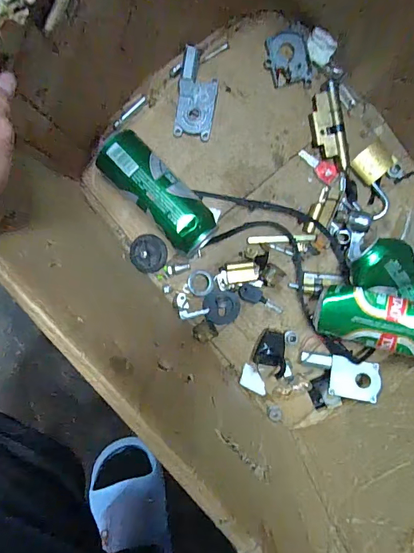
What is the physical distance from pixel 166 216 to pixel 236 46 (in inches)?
10.00

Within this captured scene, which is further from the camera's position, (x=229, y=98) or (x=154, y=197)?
(x=229, y=98)

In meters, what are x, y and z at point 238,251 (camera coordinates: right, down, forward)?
(0.044, -0.035, 0.543)

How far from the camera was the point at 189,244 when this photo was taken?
0.462 meters

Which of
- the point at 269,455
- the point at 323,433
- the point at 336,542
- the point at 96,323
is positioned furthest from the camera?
the point at 323,433

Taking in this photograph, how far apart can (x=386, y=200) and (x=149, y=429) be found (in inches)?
17.83

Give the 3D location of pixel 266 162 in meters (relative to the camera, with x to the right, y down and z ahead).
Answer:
(0.079, -0.151, 0.520)

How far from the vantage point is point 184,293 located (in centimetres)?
55.1

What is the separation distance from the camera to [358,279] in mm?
486

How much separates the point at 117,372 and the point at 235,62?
445mm

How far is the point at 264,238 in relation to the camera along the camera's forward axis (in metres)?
0.545

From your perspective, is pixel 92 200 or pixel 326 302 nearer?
pixel 326 302

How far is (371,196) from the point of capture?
540 millimetres

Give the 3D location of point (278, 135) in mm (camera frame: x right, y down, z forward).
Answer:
(94, -186, 519)

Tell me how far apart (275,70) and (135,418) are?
1.551 feet

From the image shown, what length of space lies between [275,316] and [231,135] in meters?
0.252

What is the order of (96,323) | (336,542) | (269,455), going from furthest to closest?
(269,455)
(336,542)
(96,323)

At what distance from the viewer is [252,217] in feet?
1.776

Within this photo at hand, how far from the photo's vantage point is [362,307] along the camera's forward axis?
471mm

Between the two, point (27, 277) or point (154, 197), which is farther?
point (154, 197)

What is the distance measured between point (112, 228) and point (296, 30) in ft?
1.170

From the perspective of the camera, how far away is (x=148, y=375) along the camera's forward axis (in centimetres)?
28.7

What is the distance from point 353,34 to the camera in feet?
1.573
